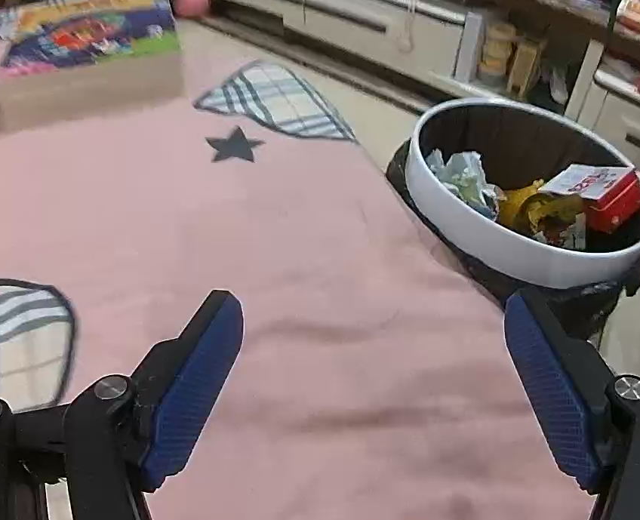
Need depth of the crumpled paper wad located at (463, 175) from the camera. Give it in centimetres. Roughly is fine. Return JSON. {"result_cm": 35}
How much distance lies between the round white-rimmed trash bin located at (543, 258) and the colourful box located at (90, 50), point to point (centimetres)? Roughly is fine. Return JSON. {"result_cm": 39}
When you look at this photo, can you tell me which of the two, the red carton located at (607, 190) or the round white-rimmed trash bin located at (543, 258), is positioned farther away from the camera that took it? Return JSON. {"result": "red carton"}
checking depth order, the pink tablecloth located at (241, 247) or the spot at pixel (224, 16) nearer the camera? Return JSON. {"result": "pink tablecloth located at (241, 247)"}
Between the pink tablecloth located at (241, 247) and the red carton located at (607, 190), what's the distance (centimetres)? Roughly is fine. Return JSON. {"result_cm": 26}
Depth of the colourful box located at (90, 50) from the viewer (centimetres)? Roughly is fine. Return JSON. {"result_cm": 35}
